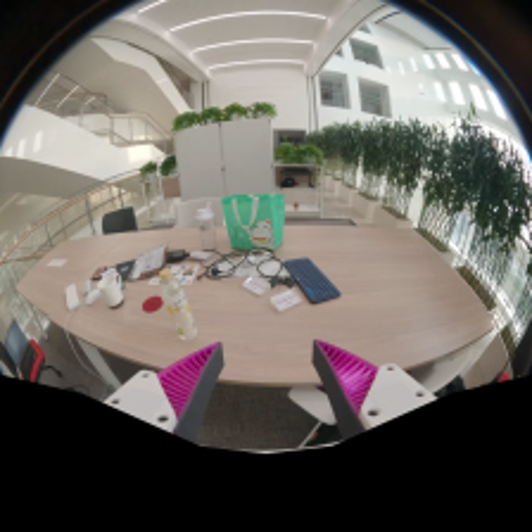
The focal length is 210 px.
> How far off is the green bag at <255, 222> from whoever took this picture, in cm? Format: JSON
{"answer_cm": 91.2}
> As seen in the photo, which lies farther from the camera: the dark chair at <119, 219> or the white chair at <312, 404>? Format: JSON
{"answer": "dark chair"}
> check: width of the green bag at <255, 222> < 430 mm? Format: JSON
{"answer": true}
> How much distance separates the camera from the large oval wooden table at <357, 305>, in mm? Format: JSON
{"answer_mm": 640}
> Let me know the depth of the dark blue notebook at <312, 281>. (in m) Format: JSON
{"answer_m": 0.754}
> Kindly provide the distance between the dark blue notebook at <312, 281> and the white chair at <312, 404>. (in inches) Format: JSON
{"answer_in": 17.5}
